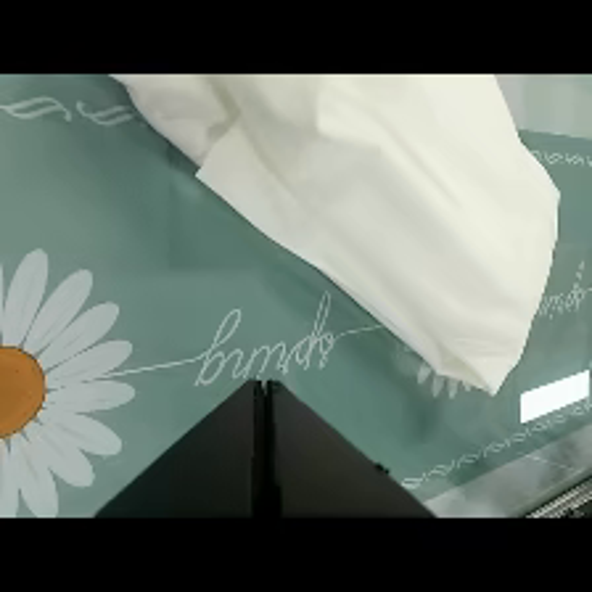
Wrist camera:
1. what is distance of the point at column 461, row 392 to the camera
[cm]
Close to 46.4 cm.
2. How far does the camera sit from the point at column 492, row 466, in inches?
That's 19.7 in.
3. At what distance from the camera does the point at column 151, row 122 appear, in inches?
Approximately 11.4 in.
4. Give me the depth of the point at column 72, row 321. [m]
0.276 m, roughly.
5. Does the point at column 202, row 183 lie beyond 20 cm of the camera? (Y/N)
Y
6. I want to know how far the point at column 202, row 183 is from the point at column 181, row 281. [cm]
roughly 4.9 cm
